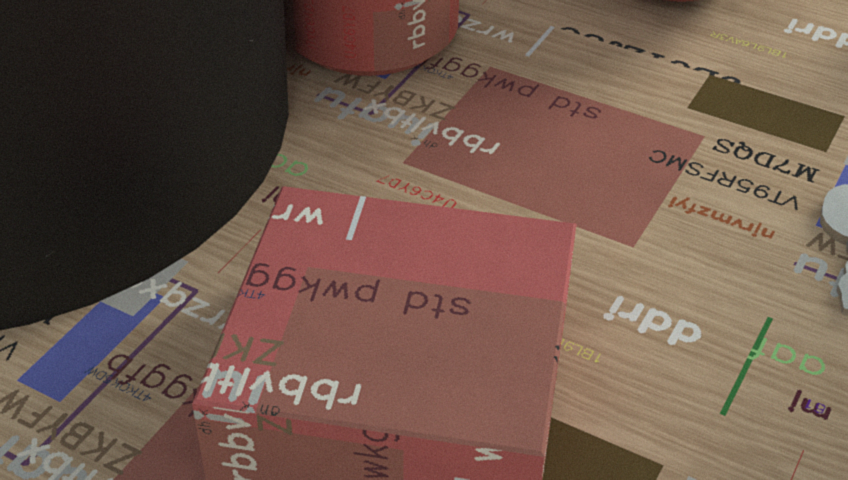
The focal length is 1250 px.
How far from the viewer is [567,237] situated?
1.030ft

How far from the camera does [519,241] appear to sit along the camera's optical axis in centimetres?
31.3

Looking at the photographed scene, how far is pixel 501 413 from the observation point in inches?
10.72

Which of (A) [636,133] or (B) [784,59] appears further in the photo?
(B) [784,59]

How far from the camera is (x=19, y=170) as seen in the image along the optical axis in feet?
0.979

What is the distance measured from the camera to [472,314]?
0.965 ft

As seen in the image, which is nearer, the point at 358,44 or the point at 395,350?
the point at 395,350

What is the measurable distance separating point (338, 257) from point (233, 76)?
6.4cm

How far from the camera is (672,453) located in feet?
0.992

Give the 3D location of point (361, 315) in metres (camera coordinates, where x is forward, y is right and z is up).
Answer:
(0.293, -0.015, -0.018)

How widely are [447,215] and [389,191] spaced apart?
0.056 meters

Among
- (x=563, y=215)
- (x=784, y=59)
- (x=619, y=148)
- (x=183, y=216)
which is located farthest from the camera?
(x=784, y=59)

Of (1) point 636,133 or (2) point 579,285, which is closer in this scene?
(2) point 579,285

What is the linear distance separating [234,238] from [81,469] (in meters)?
0.086

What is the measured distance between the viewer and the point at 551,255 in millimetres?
309

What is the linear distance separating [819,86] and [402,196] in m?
0.149

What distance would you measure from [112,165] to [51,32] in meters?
0.044

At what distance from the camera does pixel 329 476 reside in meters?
0.283

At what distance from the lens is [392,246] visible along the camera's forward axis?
0.311 meters

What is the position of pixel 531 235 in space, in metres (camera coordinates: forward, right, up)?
(0.314, 0.027, 0.001)

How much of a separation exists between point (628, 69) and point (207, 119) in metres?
0.156

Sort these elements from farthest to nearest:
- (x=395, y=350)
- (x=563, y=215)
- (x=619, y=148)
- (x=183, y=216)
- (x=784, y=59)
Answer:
1. (x=784, y=59)
2. (x=619, y=148)
3. (x=563, y=215)
4. (x=183, y=216)
5. (x=395, y=350)

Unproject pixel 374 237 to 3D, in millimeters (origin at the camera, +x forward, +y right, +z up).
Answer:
(313, -12, 1)
